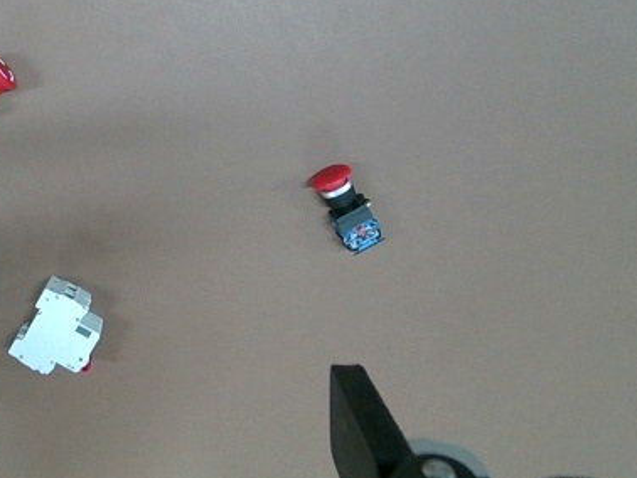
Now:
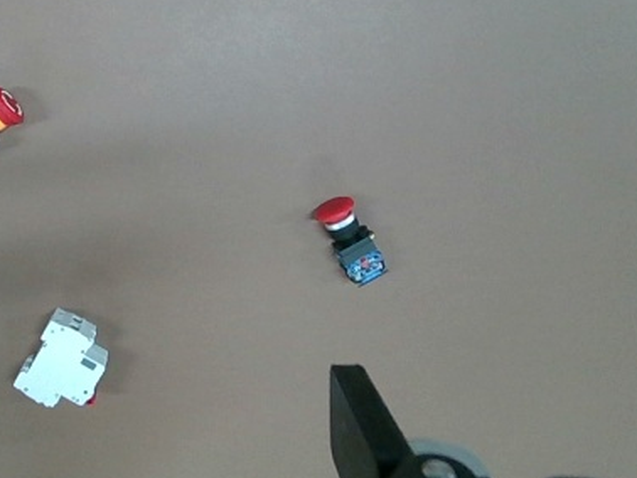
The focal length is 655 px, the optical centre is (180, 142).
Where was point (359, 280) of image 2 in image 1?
[355, 248]
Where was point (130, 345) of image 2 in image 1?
[125, 313]
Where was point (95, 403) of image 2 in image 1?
[90, 370]
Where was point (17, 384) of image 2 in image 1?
[12, 351]
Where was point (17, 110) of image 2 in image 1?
[9, 76]
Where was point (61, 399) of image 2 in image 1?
[56, 366]
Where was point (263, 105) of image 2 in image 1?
[260, 71]
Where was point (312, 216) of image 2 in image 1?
[308, 184]
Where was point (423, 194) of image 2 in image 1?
[421, 162]
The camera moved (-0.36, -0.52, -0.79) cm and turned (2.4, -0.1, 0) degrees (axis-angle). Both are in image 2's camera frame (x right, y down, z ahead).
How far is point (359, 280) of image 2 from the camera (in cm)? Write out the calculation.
Same point in image 1: (355, 248)
Lens distortion: small
Corrected for the turn = (355, 248) rotated by (-2.4, 0.1, 0) degrees = (358, 276)
Disparity in y = 276 − 280 = -4 px, too small to triangulate
Depth ≈ 60.2 cm
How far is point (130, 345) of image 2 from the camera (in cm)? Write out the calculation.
Same point in image 1: (125, 313)
Lens distortion: small
Corrected for the turn = (125, 313) rotated by (-2.4, 0.1, 0) degrees = (126, 343)
Disparity in x = 126 − 130 = -4 px, too small to triangulate
Depth ≈ 63.1 cm
